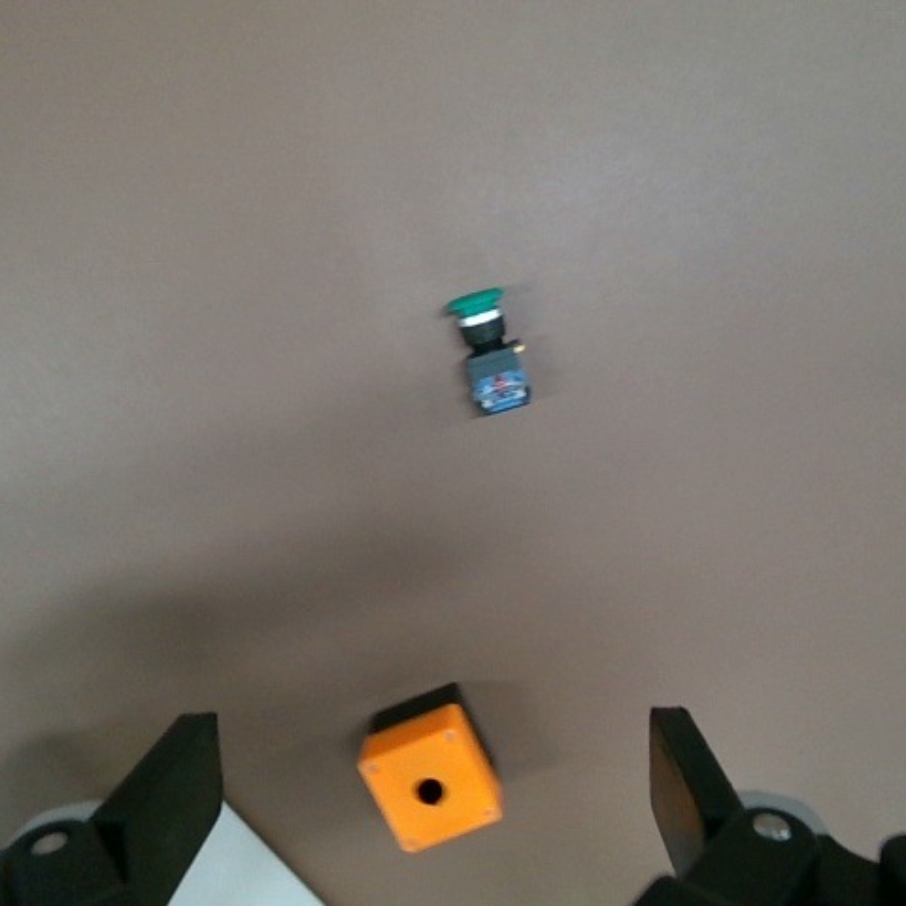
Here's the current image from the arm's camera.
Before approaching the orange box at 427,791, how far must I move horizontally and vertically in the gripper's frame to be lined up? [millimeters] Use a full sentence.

The in-plane displacement from the gripper axis to the orange box at 427,791 amounts to 25 mm to the left and 213 mm down.

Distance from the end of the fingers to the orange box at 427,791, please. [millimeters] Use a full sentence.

The distance from the fingertips to the orange box at 427,791 is 386 mm.

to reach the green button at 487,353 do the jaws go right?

Yes

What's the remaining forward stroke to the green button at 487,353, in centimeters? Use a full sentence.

Along where the gripper points, the separation between its tips and the green button at 487,353 is 32 cm.

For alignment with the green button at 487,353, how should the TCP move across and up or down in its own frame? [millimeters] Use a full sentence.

The sideways and vertical offset from the gripper's axis to the green button at 487,353 is 16 mm to the right and 89 mm up.

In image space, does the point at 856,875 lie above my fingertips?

No.

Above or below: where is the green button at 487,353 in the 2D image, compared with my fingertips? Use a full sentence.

In the 2D image, the green button at 487,353 is above the fingertips.

